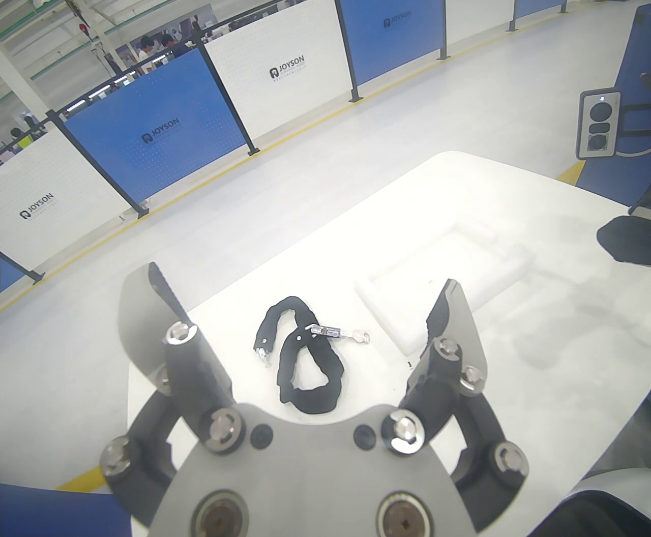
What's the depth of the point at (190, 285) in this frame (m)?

About 1.682m from the camera.

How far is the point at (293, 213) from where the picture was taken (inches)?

73.5in or so.

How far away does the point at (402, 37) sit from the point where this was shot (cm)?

Maybe 271.4cm.

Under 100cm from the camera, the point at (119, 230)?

no

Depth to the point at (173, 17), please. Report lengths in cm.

The camera is 458.2cm from the point at (173, 17).

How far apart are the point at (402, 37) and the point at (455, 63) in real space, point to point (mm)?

Close to 809mm.

